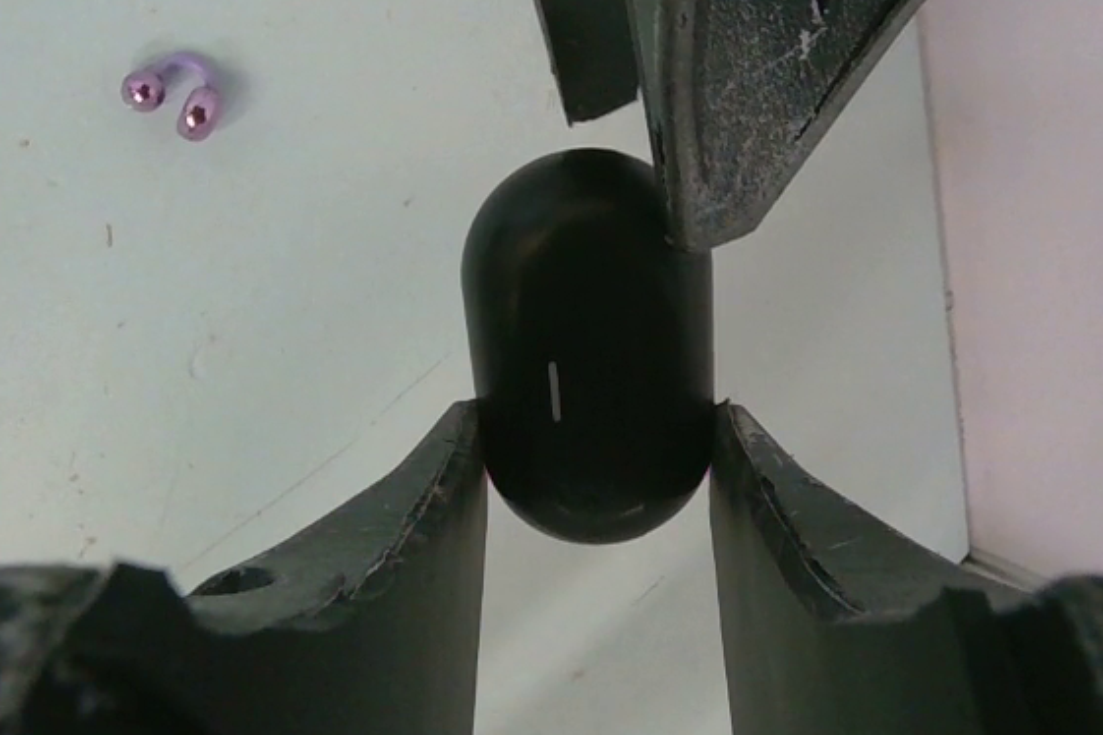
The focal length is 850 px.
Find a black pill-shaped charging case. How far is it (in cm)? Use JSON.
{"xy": [590, 329], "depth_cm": 12.4}
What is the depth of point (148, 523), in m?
0.306
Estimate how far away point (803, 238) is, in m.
0.505
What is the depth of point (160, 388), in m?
0.298
